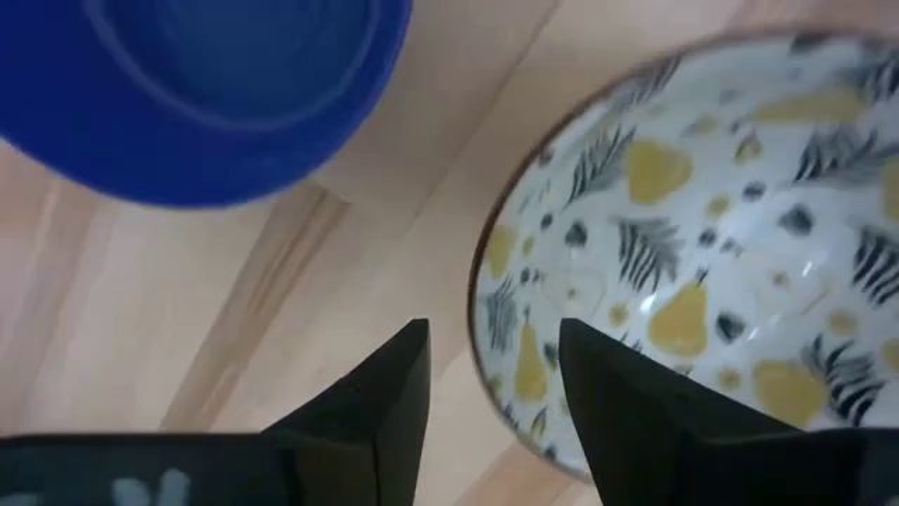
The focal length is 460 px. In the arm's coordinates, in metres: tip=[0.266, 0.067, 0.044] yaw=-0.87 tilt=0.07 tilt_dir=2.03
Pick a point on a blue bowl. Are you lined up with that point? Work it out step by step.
Blue bowl: at (186, 100)
Where the gripper would land: (491, 256)
Gap right in the image ≈ -0.097 m
Gap up in the image ≈ 0.053 m
Image right, in the arm's axes = (cos(yaw), sin(yaw)) = (cos(-0.87), sin(-0.87)) = (0.645, -0.764)
Image up, in the arm's axes = (-sin(yaw), cos(yaw)) = (0.764, 0.645)
Move = gap right * image right + gap up * image up = -0.097 * (0.645, -0.764) + 0.053 * (0.764, 0.645) = (-0.022, 0.108) m
Target = tip + move = (0.266, 0.067) + (-0.022, 0.108) = (0.244, 0.175) m
Distance to move = sqrt((-0.022)^2 + 0.108^2) = 0.110 m
Lined up (within 0.02 m)? 0.110 >= 0.02, so no
